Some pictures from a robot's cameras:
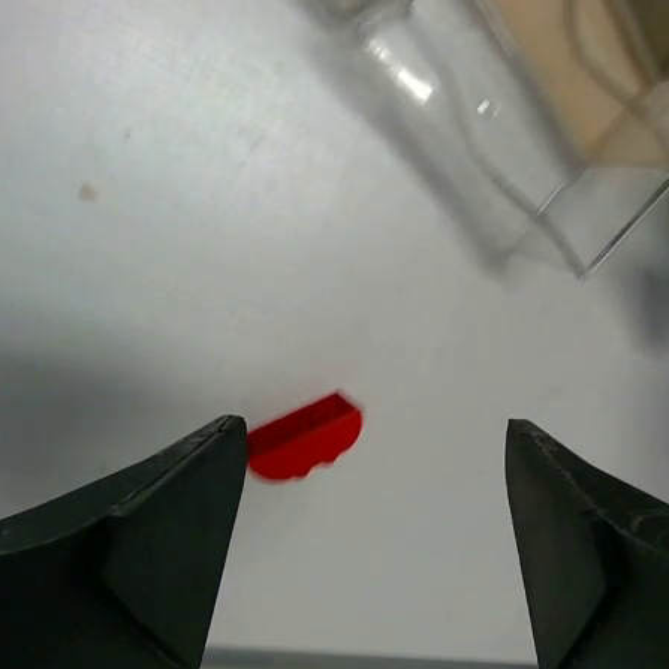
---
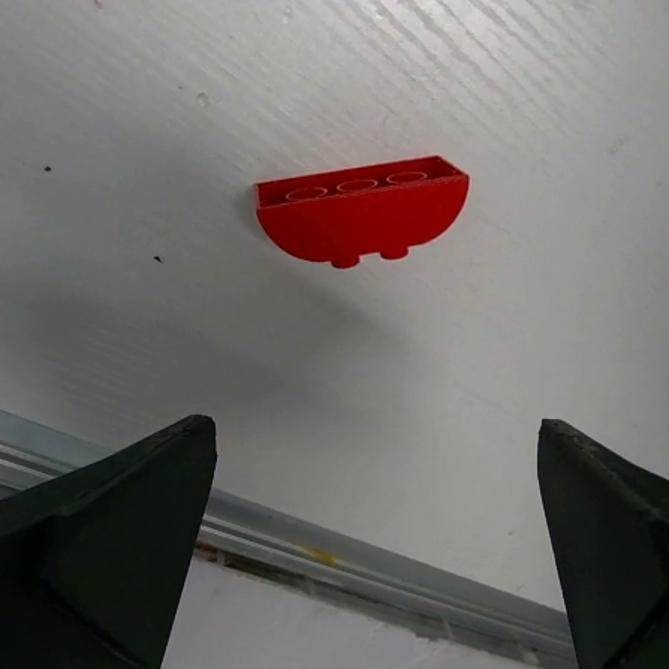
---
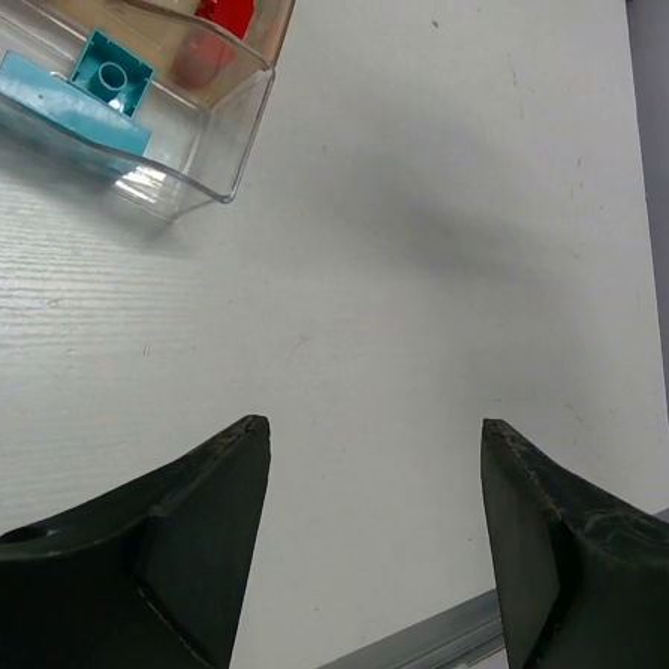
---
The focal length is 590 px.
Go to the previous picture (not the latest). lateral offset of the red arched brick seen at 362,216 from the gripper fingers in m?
Left: 0.004 m.
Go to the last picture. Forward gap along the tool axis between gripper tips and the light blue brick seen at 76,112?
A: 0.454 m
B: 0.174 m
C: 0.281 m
B
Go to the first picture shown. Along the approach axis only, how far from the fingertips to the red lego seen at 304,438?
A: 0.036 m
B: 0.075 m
B
